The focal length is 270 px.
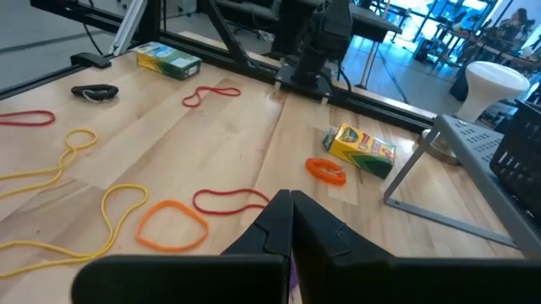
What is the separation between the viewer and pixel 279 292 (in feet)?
0.123

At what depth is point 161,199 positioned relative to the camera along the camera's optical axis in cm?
28.2

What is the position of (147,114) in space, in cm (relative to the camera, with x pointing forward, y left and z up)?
(39.6, 17.5, 5.8)

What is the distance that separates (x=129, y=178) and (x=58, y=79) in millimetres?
247

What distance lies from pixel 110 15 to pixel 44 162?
49.3 cm

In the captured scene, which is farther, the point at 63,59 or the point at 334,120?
the point at 63,59

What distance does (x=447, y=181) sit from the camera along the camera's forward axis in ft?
1.553

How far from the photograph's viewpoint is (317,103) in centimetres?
59.1

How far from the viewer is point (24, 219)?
22.8 centimetres

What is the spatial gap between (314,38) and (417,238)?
1.287ft

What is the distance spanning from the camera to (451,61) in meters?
4.124

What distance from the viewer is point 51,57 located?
194.3cm

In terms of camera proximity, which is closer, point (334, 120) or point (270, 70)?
point (334, 120)

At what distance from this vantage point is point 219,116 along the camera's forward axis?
44.4cm

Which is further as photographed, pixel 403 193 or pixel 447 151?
pixel 447 151

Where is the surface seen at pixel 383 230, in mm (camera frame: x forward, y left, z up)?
(332, -140, -93)

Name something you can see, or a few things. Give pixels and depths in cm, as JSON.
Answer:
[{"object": "stand", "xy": [492, 83], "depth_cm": 44.3}]

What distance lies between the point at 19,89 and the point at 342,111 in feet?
1.796
